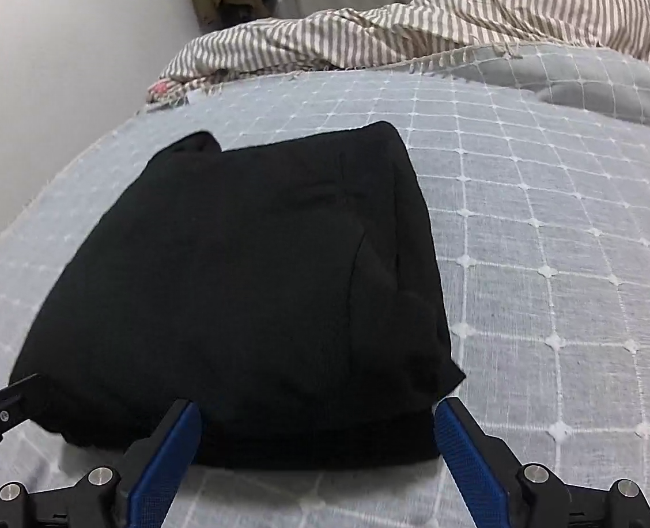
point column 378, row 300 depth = 6 in
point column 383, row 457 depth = 7 in
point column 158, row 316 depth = 7 in
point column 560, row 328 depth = 9 in
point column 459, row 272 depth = 11 in
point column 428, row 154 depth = 18 in
